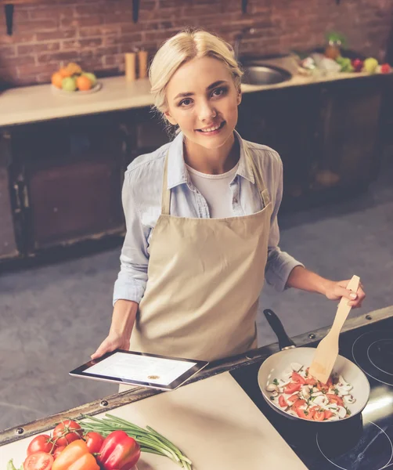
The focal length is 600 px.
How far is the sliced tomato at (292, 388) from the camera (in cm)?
159.8
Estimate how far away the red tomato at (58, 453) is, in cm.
126.0
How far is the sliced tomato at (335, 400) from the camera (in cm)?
157.0
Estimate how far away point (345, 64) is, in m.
4.625
